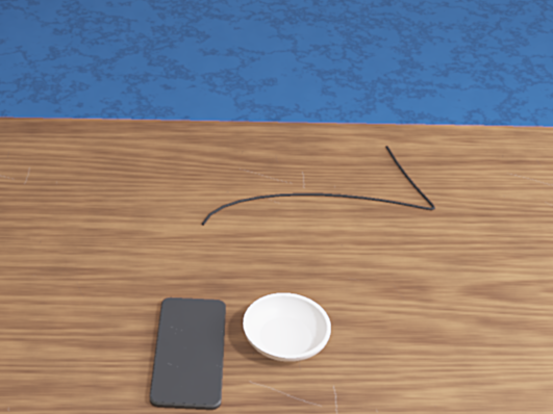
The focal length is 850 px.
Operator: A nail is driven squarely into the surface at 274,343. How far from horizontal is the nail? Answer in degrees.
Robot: Approximately 90 deg
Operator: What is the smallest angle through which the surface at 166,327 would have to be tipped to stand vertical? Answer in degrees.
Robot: Approximately 90 deg
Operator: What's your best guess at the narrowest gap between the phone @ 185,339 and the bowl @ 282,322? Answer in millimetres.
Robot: Approximately 24 millimeters
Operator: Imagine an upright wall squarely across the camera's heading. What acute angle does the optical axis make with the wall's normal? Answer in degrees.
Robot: Approximately 39 deg
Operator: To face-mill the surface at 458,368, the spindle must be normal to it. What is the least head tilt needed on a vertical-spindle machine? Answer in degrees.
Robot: Approximately 0 deg
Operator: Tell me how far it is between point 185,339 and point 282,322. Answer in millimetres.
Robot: Approximately 111 millimeters
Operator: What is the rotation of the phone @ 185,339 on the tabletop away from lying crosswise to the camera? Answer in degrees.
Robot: Approximately 89 deg
